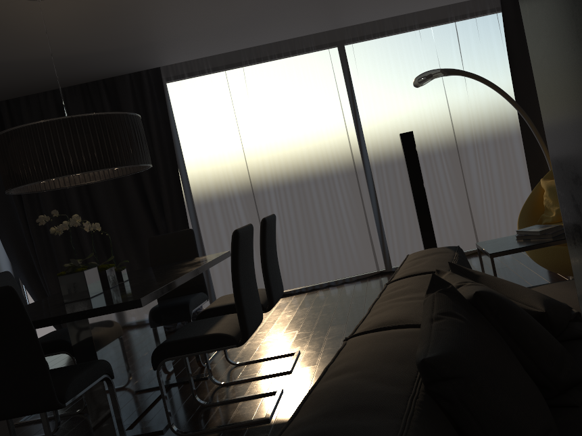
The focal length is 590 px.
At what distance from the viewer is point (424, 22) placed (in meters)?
6.04

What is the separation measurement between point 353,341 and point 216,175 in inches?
191

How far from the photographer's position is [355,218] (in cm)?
624

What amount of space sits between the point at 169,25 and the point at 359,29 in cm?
229

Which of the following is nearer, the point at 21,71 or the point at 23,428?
the point at 23,428

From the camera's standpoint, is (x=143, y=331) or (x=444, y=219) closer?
(x=143, y=331)

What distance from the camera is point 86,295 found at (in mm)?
3271

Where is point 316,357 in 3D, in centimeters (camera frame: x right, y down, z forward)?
(16, 90, 387)

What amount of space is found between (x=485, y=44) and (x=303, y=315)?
338 cm

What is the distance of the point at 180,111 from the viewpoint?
6265 millimetres

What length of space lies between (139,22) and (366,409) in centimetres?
392

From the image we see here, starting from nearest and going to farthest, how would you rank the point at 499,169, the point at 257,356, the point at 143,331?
the point at 143,331
the point at 257,356
the point at 499,169

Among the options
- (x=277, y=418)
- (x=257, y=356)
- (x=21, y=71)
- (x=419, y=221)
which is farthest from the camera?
(x=21, y=71)

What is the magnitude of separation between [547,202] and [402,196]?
6.19 ft

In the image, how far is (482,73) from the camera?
6.00 metres

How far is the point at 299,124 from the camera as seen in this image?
243 inches

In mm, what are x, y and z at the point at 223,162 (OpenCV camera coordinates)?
(-693, -579, 6240)

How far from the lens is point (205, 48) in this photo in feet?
17.9

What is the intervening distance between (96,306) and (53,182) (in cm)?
98

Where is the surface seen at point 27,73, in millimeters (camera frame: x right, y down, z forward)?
(-2173, -1204, 5129)

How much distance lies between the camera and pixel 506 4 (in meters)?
5.66

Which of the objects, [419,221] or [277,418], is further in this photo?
[419,221]

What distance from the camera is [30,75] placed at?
17.1ft
